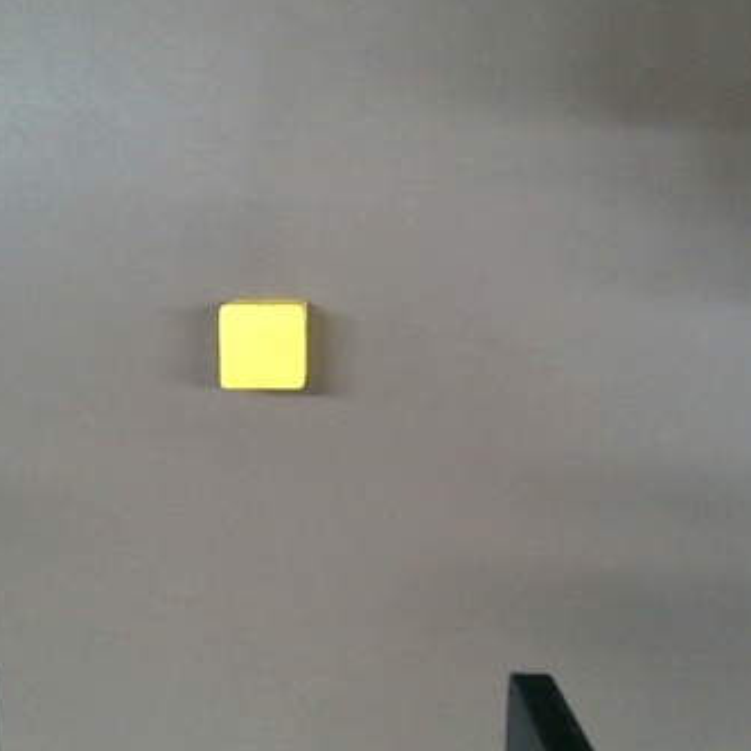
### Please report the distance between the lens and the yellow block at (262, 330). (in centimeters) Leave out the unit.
51.0

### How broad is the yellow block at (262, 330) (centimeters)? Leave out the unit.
5.1

